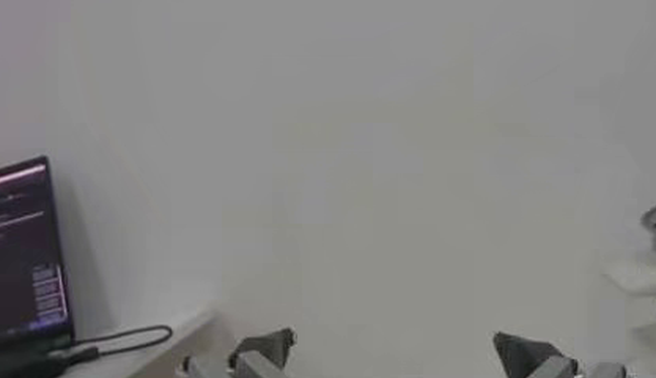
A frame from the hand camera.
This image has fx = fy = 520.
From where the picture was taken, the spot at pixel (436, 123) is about 0.664 m away.
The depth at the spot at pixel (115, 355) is 0.548 m.
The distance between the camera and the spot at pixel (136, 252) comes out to 0.742 m.
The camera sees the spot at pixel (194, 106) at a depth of 0.727 m.
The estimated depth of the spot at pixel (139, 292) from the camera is 0.740 m.
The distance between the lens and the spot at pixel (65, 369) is 0.542 m.
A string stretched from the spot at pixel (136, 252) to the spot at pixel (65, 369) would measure 0.221 m.
